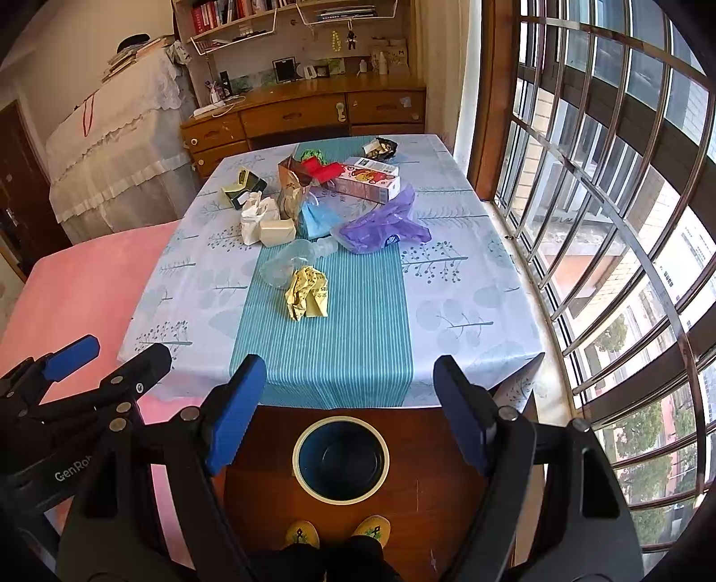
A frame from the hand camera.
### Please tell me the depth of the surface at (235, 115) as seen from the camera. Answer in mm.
1062 millimetres.

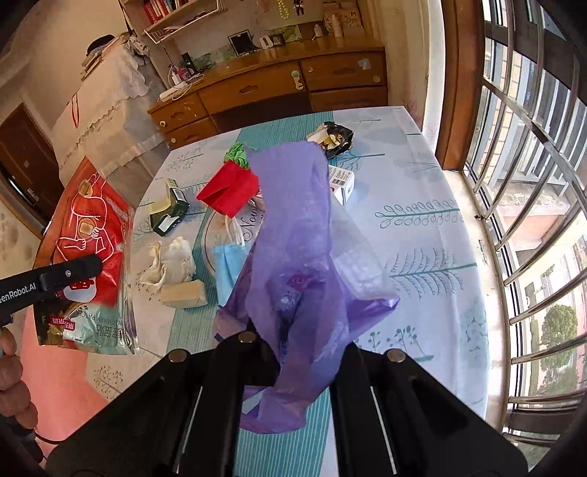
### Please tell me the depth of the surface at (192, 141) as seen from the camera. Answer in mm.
1146 millimetres.

